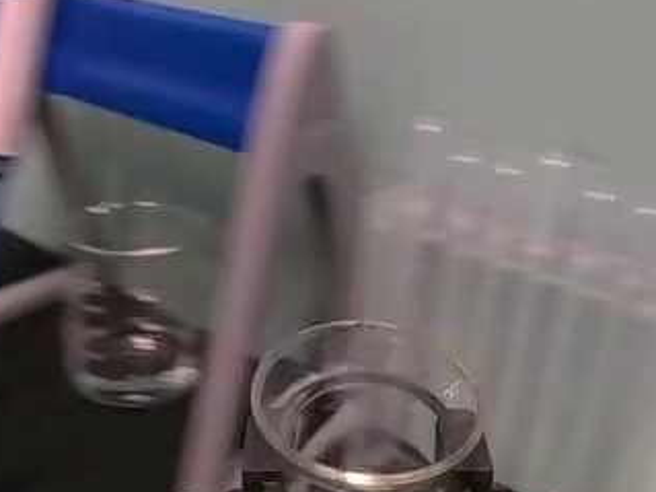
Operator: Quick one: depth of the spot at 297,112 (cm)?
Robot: ~40.4cm
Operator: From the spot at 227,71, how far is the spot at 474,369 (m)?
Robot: ~0.231m
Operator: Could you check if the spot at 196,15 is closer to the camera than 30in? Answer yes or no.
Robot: Yes
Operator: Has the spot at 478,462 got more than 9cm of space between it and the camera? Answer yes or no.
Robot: Yes
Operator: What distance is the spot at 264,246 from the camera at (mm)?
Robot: ~416mm
